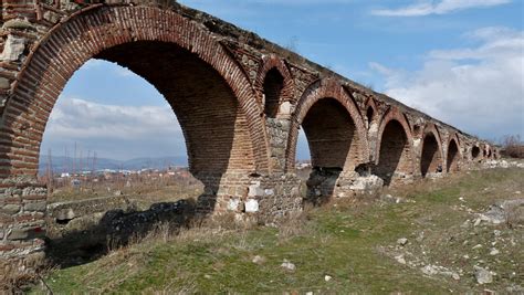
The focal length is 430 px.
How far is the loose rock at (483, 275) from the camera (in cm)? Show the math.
Edges: (474, 275), (493, 275)
Physical size ≈ 24.9 cm
Size in pixels = 493 - 474 = 19 px
Depth = focal length × physical size / size in pixels = 430 × 24.9 / 19 = 563.5 cm
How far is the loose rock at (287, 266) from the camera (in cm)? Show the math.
Edges: (281, 262), (295, 269)
Physical size ≈ 21.8 cm
Size in pixels = √((295 - 281)² + (269 - 262)²) = 16 px
Depth = focal length × physical size / size in pixels = 430 × 21.8 / 16 = 585.9 cm
